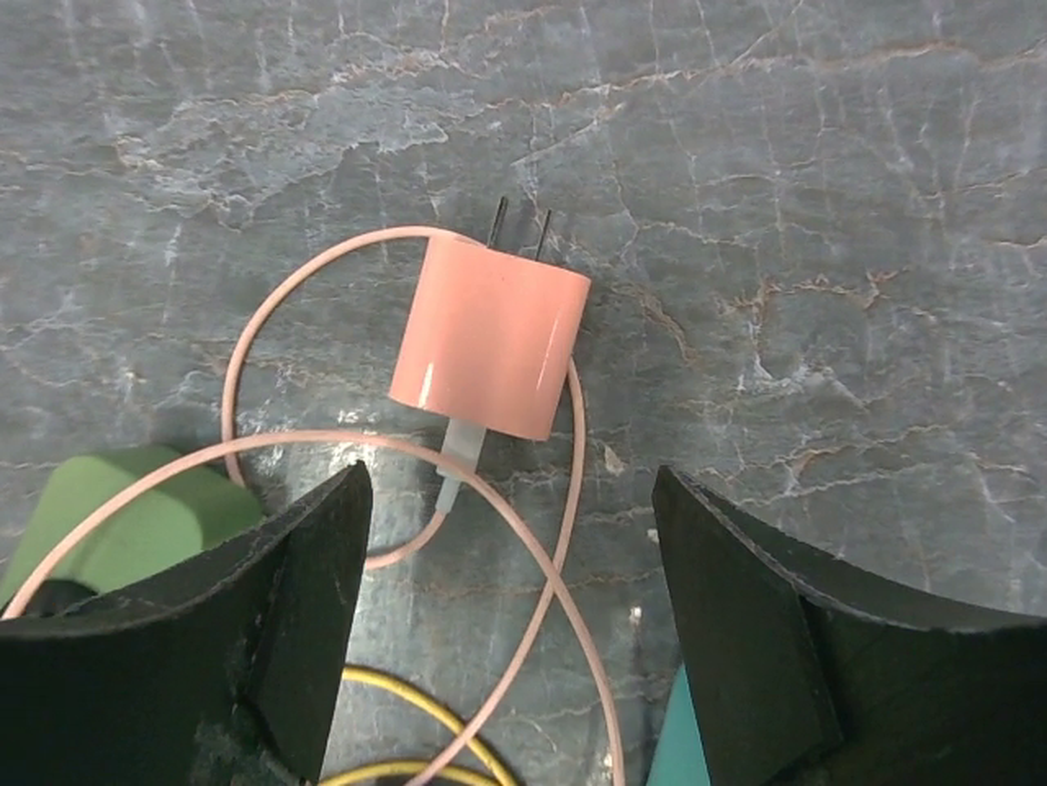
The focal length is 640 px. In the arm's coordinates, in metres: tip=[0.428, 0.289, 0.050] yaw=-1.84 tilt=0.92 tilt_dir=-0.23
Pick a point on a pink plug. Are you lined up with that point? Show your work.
Pink plug: at (491, 336)
Going straight down, the gripper lands at: (518, 473)
Gap right in the image ≈ -0.005 m
Gap up in the image ≈ 0.036 m
Image right, in the arm's axes = (cos(yaw), sin(yaw)) = (cos(-1.84), sin(-1.84)) = (-0.266, -0.964)
Image up, in the arm's axes = (-sin(yaw), cos(yaw)) = (0.964, -0.266)
Move = gap right × image right + gap up × image up = -0.005 × (-0.266, -0.964) + 0.036 × (0.964, -0.266) = (0.036, -0.005) m
New position = tip + move = (0.428, 0.289) + (0.036, -0.005) = (0.464, 0.284) m
Length of the move = √(0.036² + (-0.005)²) = 0.036 m
Lined up (within 0.02 m)? 0.036 ≥ 0.02, so no
